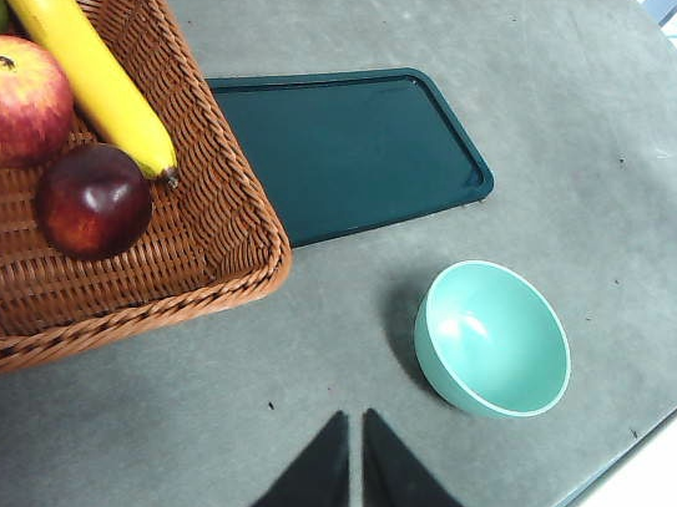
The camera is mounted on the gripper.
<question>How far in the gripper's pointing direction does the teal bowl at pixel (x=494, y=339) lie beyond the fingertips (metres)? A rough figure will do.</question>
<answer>0.31 metres</answer>
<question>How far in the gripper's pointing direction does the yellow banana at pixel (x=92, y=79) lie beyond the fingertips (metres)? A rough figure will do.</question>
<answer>0.28 metres</answer>
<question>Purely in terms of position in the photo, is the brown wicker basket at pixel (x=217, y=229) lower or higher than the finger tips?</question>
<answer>higher</answer>
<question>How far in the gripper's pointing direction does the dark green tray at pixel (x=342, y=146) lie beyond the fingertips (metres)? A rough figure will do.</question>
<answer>0.41 metres</answer>
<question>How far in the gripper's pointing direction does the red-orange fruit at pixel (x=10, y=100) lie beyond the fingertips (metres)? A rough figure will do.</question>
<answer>0.22 metres</answer>
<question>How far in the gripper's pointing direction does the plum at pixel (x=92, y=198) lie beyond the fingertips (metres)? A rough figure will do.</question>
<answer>0.20 metres</answer>
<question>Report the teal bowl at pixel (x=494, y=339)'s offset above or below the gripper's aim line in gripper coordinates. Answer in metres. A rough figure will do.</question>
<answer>0.13 metres down</answer>
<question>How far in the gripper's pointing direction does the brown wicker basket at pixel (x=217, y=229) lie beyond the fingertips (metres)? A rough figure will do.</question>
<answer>0.27 metres</answer>
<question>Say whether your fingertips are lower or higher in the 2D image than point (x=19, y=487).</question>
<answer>higher</answer>
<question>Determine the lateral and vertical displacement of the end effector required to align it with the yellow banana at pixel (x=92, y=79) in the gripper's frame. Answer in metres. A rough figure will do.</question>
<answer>0.17 metres to the left, then 0.07 metres up</answer>
